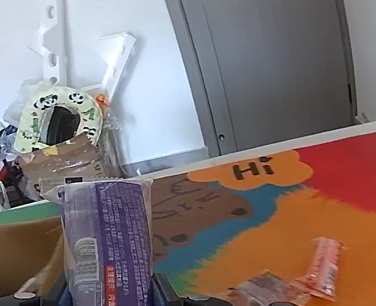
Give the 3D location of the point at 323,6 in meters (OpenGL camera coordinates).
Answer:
(0.706, 0.732, -1.774)

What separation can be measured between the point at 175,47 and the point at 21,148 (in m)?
0.870

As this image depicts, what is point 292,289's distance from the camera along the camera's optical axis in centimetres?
27.8

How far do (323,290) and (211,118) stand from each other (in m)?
1.746

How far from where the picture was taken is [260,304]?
0.880ft

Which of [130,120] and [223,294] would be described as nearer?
[223,294]

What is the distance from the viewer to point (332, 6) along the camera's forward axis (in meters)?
1.772

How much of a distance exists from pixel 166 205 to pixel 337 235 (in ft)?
0.690

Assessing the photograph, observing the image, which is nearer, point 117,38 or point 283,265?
point 283,265

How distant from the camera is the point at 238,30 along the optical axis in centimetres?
181.8

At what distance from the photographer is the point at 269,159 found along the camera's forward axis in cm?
51.5

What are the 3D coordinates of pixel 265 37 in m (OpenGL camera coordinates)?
(0.398, 0.565, -1.838)

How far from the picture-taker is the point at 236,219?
414mm

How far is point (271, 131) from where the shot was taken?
2.045 meters

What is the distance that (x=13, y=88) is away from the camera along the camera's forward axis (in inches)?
74.12

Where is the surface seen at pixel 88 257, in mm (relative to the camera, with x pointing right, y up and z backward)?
(-34, -36, -129)

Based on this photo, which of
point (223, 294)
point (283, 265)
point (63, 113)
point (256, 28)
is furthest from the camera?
point (256, 28)

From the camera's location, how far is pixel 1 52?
1.797m

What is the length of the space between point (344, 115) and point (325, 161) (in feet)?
5.598

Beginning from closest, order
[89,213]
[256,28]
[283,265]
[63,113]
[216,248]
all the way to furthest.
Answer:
[89,213], [283,265], [216,248], [63,113], [256,28]

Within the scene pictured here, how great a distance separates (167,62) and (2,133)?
877mm

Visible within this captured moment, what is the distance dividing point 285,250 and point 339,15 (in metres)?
1.781

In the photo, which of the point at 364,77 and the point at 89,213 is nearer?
the point at 89,213
